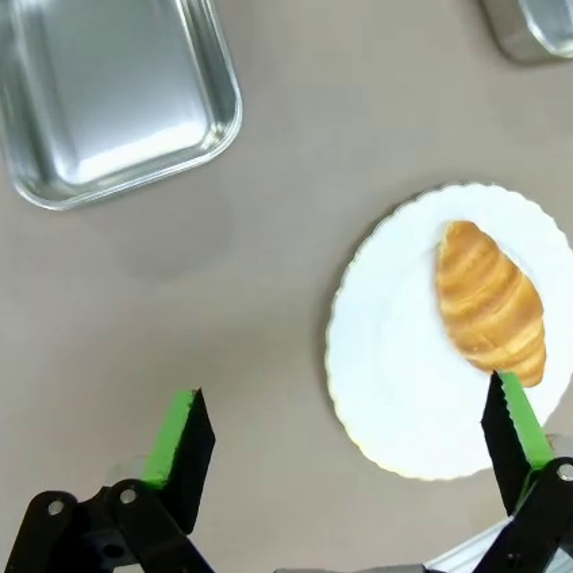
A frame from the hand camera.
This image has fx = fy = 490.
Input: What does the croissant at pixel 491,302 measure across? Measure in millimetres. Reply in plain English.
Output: From the image, the width of the croissant at pixel 491,302 is estimated at 70 mm.
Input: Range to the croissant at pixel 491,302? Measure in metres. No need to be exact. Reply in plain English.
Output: The croissant at pixel 491,302 sits 0.31 m from the camera.
